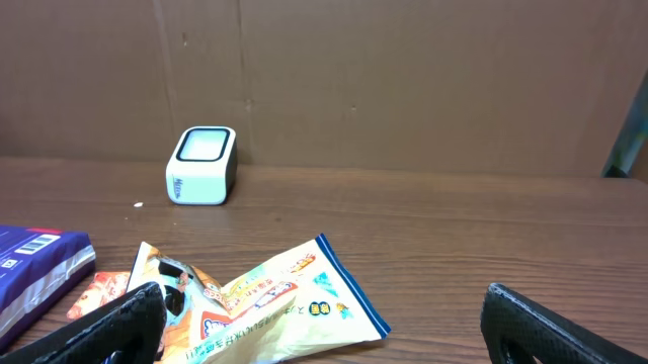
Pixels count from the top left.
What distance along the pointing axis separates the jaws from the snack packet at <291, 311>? 12.8 centimeters
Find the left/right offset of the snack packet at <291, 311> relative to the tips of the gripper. left: 2.5 centimeters
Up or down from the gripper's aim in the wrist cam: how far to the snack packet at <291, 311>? down: 13.9 centimeters
